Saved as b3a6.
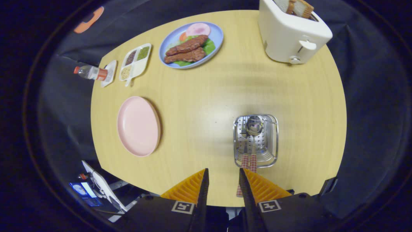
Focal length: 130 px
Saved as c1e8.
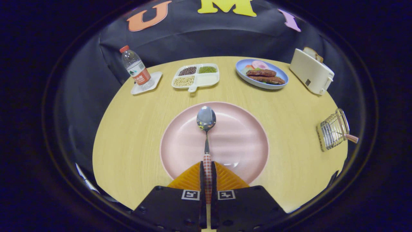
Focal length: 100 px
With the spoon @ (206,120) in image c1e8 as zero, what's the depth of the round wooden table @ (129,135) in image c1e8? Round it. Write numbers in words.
Four centimetres
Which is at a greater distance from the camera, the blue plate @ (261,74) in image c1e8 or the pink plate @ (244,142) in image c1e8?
The blue plate
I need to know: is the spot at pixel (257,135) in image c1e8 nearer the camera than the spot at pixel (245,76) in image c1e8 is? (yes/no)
Yes
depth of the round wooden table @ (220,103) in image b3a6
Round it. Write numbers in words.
Thirty-one centimetres
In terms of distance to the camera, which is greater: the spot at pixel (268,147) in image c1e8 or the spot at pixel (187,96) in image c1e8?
The spot at pixel (187,96) in image c1e8
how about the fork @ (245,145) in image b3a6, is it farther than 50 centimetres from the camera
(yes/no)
No
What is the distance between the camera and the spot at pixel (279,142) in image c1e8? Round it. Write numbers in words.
Eighteen centimetres
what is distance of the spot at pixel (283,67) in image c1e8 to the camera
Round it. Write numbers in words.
Thirty-eight centimetres
